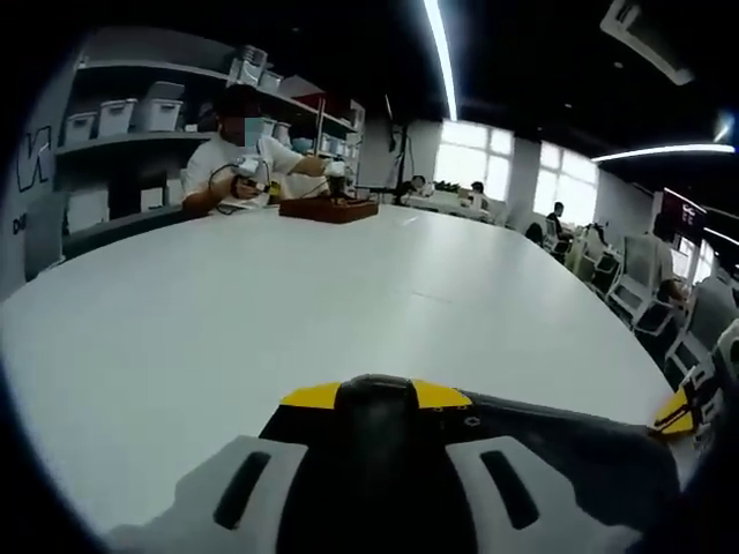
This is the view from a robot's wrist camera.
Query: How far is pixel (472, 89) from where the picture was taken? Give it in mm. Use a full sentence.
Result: The camera sees pixel (472, 89) at a depth of 3067 mm.
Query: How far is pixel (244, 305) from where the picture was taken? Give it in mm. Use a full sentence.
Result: The camera sees pixel (244, 305) at a depth of 237 mm.
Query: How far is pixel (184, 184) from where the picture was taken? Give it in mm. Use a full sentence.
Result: The camera sees pixel (184, 184) at a depth of 778 mm.
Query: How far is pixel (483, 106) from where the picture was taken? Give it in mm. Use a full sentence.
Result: The camera sees pixel (483, 106) at a depth of 3613 mm.
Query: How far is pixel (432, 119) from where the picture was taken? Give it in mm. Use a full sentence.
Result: The camera sees pixel (432, 119) at a depth of 4643 mm.
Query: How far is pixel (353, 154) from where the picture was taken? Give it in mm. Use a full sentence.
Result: The camera sees pixel (353, 154) at a depth of 3919 mm.
